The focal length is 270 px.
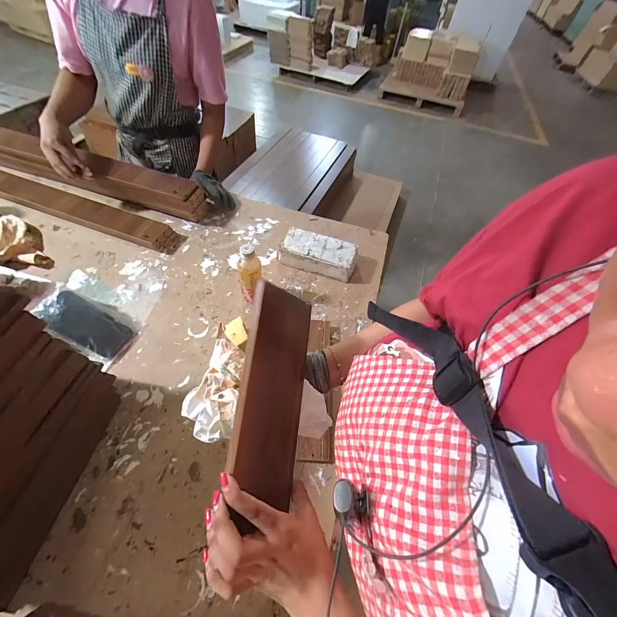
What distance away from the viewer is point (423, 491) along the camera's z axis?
186 mm

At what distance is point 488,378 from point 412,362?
0.065m

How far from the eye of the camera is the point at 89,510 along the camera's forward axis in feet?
1.502

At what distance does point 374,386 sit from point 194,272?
2.164ft

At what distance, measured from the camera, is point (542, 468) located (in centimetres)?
15.0

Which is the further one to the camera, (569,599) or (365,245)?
(365,245)

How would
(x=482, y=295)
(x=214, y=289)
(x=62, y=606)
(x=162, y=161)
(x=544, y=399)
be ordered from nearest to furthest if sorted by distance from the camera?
1. (x=544, y=399)
2. (x=482, y=295)
3. (x=62, y=606)
4. (x=214, y=289)
5. (x=162, y=161)

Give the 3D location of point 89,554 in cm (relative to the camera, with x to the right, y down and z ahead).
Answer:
(-34.6, 38.8, 42.8)

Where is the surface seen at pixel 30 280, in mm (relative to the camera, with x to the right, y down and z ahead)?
(-645, -64, 629)

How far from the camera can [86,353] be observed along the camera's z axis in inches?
23.41

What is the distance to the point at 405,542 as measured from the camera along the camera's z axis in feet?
0.568

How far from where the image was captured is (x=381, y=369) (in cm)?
26.1

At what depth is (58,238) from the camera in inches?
31.67

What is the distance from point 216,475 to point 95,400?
0.264m

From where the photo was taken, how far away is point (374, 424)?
0.230 metres

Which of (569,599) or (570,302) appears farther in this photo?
(570,302)

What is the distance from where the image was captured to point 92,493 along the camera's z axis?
46.3cm

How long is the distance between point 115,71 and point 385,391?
1112 millimetres

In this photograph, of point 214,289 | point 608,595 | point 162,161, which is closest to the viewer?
point 608,595

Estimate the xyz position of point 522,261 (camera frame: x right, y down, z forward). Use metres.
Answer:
(0.151, -0.033, 0.192)

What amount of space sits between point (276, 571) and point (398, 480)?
0.180 metres

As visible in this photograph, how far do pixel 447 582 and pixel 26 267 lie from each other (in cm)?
106.2

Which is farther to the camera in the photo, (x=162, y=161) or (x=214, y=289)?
(x=162, y=161)
